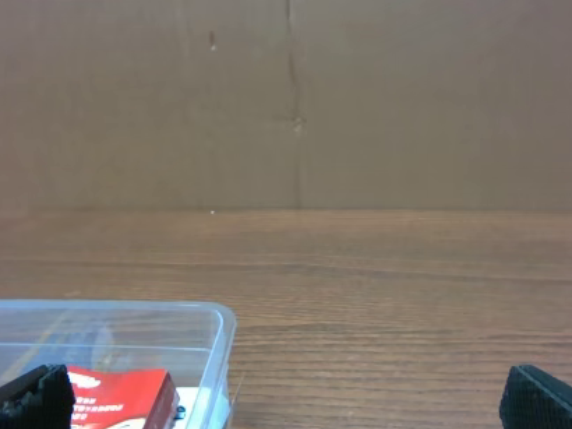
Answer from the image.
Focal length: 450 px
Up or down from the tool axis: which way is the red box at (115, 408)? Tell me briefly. The gripper should go down.
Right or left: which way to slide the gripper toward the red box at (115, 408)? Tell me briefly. Hmm, left.
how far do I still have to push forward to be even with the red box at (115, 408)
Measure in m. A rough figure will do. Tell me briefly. About 0.11 m, forward only.
